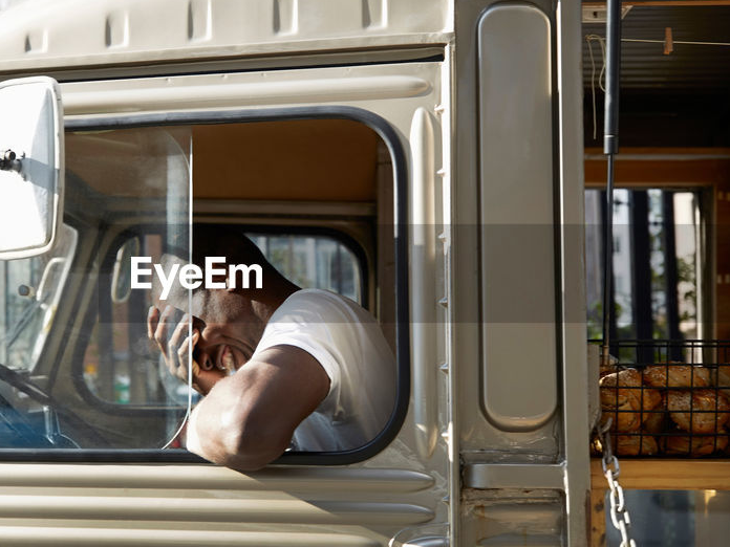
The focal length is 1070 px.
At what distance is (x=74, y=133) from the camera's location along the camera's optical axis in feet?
7.51

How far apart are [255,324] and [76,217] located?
1.57ft

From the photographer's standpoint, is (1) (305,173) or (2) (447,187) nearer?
(2) (447,187)

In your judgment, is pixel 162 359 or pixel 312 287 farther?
pixel 312 287

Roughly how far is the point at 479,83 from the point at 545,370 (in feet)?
1.91

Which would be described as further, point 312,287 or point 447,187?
point 312,287

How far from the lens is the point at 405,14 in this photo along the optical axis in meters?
2.19

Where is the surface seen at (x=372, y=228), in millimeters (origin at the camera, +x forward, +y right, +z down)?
(3287, 23, -137)

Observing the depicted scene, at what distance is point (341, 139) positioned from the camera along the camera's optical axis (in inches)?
104

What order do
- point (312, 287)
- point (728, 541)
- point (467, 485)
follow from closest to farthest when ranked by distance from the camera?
1. point (467, 485)
2. point (312, 287)
3. point (728, 541)

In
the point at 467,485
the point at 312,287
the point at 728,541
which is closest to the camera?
the point at 467,485

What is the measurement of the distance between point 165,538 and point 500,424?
2.30 feet

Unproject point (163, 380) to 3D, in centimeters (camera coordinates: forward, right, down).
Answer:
(224, -43, 23)

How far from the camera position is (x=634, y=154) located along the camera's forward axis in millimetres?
4609

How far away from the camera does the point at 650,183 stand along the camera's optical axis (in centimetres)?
472

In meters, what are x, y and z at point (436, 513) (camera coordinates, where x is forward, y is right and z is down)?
(2.06, 0.14, 0.46)

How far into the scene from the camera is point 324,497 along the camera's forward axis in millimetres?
2095

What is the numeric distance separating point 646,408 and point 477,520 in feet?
1.94

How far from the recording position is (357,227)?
11.1 feet

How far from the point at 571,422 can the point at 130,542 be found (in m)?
0.90

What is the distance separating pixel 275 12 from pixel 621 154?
8.83 ft

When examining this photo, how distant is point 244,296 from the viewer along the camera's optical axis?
8.17 feet

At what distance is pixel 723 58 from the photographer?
12.6 ft
